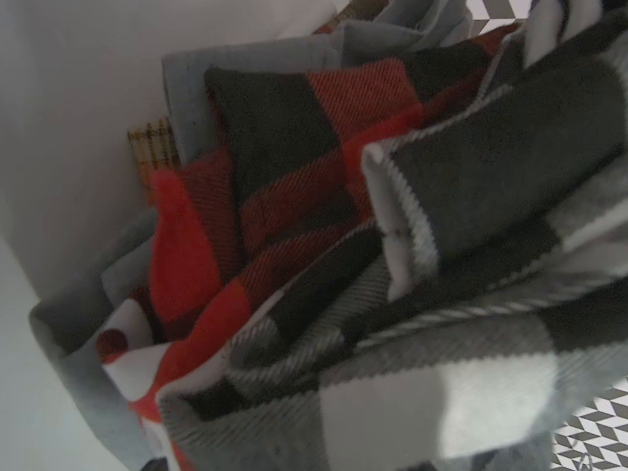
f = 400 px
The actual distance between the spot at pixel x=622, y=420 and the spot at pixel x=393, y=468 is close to 0.657 metres.
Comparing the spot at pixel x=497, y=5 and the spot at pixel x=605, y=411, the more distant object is the spot at pixel x=605, y=411.
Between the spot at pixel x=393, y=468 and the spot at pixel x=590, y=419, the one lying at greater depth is the spot at pixel x=590, y=419.
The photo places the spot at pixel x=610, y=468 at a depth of 0.648 metres.
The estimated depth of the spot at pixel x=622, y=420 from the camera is 0.588 metres.
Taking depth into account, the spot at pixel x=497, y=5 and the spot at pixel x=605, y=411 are 0.502 metres apart.
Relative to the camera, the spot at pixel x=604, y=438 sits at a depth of 0.618 metres.
